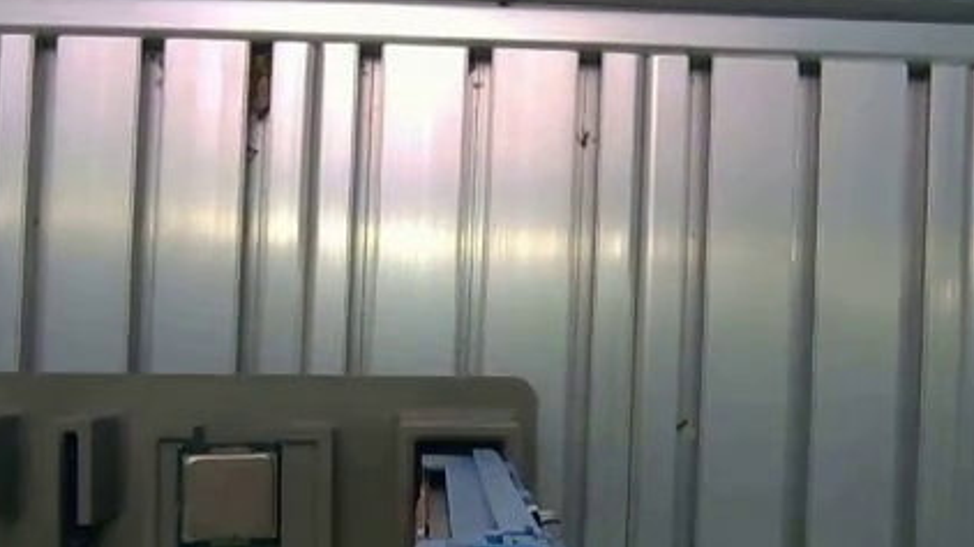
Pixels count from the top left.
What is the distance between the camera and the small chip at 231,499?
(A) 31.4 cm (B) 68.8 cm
A
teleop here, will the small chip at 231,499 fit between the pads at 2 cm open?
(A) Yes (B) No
B
